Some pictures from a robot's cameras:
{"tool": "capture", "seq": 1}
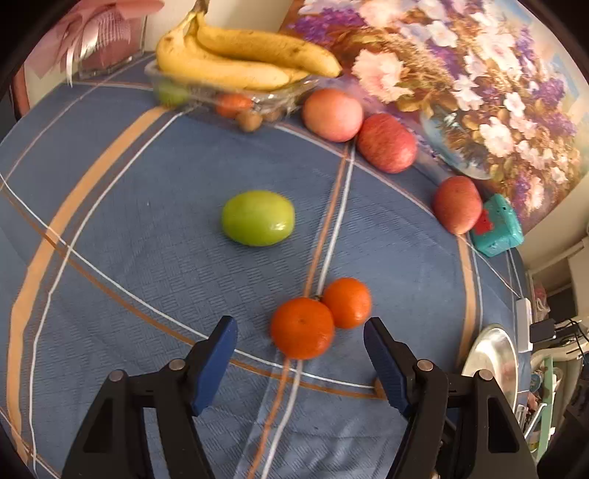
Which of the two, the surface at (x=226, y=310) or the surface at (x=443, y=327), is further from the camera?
It would be the surface at (x=443, y=327).
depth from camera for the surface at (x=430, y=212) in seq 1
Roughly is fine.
Roughly 0.27m from the viewpoint.
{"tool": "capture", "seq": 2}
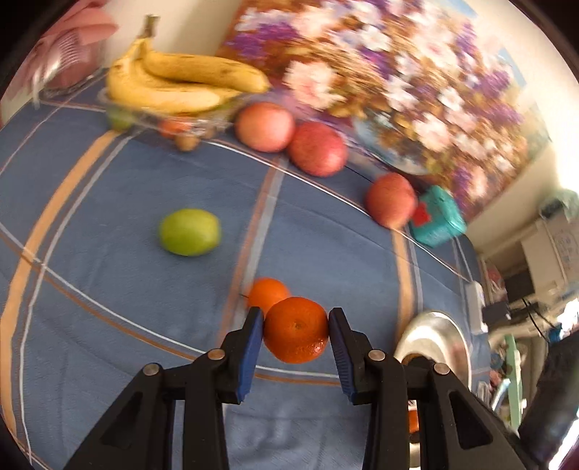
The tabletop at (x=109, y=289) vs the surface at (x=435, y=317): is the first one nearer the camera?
yes
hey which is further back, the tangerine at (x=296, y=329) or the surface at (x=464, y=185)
Probably the surface at (x=464, y=185).
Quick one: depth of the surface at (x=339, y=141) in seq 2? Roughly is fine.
0.26m.
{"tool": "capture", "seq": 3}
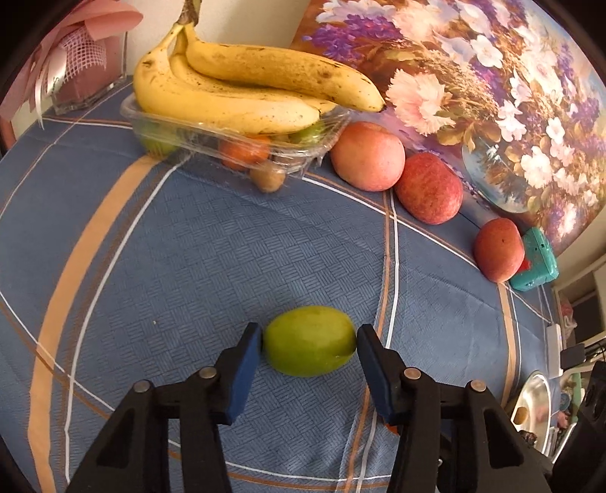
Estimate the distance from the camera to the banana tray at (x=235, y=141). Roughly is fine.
Estimated at 0.13m.
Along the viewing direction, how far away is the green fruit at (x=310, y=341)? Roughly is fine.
Looks like 0.11m.
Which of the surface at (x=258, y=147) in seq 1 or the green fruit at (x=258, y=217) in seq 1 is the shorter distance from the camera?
The green fruit at (x=258, y=217) in seq 1 is in front.
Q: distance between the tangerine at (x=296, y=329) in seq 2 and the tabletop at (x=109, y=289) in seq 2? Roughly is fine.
I get 0.16m.
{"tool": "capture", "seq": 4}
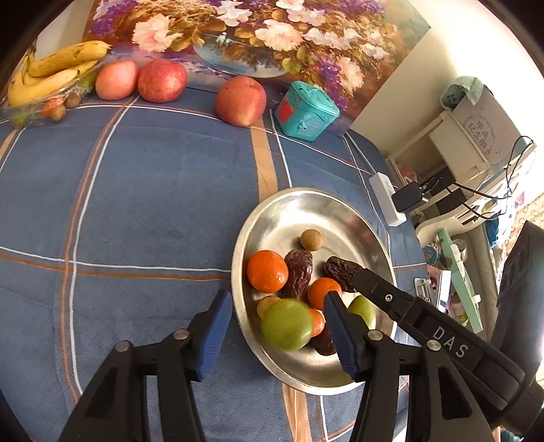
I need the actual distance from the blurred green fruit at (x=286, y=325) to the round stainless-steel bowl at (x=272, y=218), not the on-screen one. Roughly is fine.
About 0.11m.
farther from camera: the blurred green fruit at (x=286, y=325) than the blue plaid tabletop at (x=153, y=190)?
no
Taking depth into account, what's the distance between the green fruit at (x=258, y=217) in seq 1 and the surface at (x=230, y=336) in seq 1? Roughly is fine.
My estimate is 0.08m.
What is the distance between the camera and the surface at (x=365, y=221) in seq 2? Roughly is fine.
Depth: 0.30m.
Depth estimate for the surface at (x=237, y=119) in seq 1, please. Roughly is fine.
0.20m.
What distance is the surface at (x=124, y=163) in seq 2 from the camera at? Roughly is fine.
About 0.18m from the camera.
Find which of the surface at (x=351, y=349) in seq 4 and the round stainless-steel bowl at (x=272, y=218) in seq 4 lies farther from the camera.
The more distant is the round stainless-steel bowl at (x=272, y=218) in seq 4.
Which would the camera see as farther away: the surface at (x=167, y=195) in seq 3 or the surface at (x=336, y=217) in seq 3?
That would be the surface at (x=336, y=217) in seq 3.
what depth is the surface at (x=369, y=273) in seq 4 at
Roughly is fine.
Around 0.15m.
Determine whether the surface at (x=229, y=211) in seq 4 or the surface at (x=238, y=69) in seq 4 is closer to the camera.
The surface at (x=229, y=211) in seq 4, I think.
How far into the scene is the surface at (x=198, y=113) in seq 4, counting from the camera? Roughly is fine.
Roughly 0.25m from the viewpoint.
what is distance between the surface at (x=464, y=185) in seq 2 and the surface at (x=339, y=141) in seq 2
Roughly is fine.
That's roughly 0.28m.
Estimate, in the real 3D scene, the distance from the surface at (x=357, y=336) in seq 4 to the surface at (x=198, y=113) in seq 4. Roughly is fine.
About 0.32m apart.
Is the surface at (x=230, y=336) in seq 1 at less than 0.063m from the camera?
no
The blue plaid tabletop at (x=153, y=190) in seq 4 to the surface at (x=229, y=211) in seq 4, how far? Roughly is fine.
It's about 0.08m.
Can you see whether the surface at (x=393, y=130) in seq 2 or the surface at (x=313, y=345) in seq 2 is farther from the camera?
My answer is the surface at (x=393, y=130) in seq 2.
